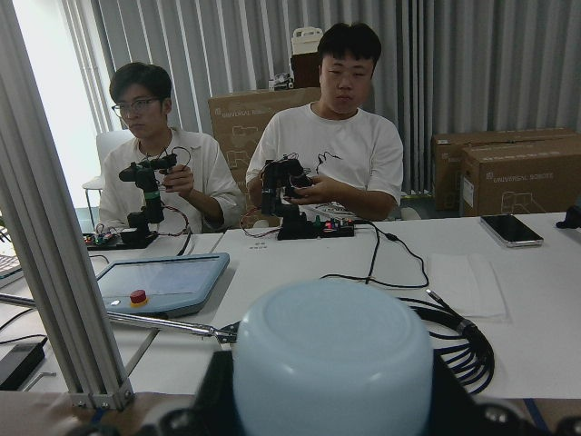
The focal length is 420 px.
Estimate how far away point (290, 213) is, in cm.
110.5
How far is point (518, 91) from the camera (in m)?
3.08
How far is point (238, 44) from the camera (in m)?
3.11
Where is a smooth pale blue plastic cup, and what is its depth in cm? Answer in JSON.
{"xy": [333, 356], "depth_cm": 10.9}
